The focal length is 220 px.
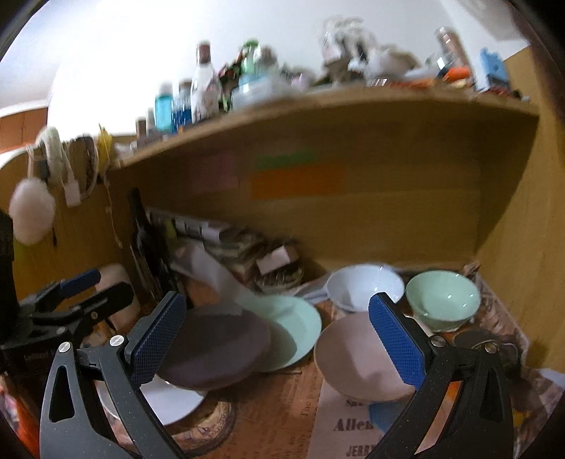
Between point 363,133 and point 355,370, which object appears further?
point 363,133

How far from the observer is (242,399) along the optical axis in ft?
0.719

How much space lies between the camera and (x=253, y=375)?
26.0cm

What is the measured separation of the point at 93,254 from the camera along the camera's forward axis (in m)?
0.347

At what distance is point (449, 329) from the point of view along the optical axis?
0.228 m

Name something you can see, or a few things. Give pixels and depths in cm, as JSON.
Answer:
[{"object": "pink bowl", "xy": [357, 360], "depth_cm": 25.6}]

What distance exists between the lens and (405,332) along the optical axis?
0.229 feet

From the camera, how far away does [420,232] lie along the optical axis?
382mm

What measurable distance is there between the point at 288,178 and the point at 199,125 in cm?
24.4

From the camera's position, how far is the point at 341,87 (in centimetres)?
17.7

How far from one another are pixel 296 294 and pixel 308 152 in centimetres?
28.5

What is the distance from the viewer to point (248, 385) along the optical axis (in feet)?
0.797

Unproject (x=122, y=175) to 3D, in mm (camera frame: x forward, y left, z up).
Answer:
(404, 358, 137)

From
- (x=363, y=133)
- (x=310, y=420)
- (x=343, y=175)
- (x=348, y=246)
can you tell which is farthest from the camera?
(x=348, y=246)

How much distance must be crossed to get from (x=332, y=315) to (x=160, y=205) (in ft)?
1.607

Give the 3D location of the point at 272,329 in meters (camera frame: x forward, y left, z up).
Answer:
(0.356, 0.006, -0.165)

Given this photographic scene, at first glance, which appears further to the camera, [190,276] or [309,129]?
[190,276]

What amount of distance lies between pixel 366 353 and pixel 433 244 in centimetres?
27.9
